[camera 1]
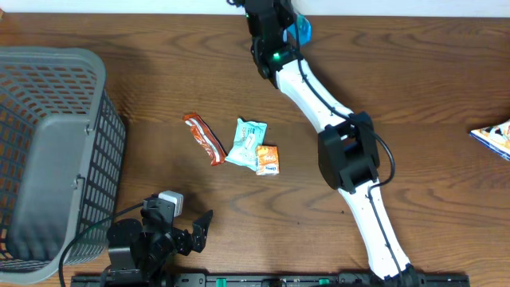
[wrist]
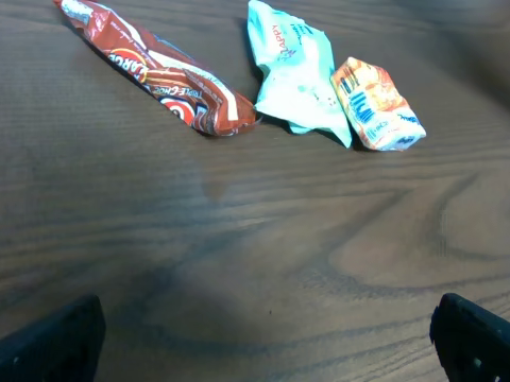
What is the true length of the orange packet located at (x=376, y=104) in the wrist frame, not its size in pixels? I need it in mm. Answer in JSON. {"result_mm": 82}
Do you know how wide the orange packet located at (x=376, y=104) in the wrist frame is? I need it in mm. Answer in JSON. {"result_mm": 44}
